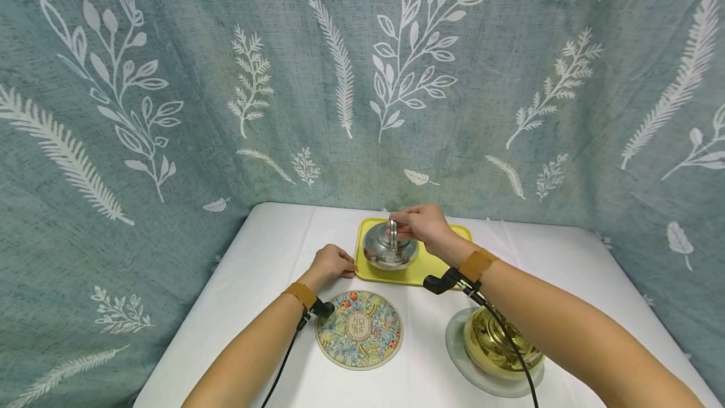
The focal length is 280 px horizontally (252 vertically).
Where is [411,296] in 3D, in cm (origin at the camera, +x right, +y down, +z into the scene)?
(13.1, 23.6, 63.6)

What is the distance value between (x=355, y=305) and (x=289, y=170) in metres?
0.430

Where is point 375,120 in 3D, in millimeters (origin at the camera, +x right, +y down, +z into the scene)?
(47, -204, 622)

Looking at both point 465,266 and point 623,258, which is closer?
point 465,266

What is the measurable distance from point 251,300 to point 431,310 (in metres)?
0.404

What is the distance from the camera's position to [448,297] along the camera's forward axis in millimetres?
636

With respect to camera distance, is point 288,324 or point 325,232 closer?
point 288,324

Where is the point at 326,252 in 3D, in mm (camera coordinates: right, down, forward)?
(-61, 122, 623)

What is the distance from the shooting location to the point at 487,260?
1.326 feet

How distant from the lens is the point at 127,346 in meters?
0.486

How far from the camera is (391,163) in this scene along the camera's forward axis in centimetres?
71.9

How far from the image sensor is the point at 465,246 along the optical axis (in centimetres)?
42.6

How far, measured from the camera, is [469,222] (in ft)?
2.735

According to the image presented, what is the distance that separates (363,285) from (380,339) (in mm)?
134

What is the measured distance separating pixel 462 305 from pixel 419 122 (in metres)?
0.460

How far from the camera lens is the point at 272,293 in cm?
64.6

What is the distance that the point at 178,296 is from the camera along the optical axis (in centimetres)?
59.1

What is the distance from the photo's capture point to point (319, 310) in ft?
1.807

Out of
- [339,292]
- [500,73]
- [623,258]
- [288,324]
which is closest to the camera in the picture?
[288,324]

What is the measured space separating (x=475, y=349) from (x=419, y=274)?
0.685 feet

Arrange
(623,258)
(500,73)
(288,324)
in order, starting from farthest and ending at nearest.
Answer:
(623,258) > (500,73) > (288,324)

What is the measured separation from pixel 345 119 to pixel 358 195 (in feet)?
0.864

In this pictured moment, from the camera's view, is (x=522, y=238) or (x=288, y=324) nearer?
(x=288, y=324)
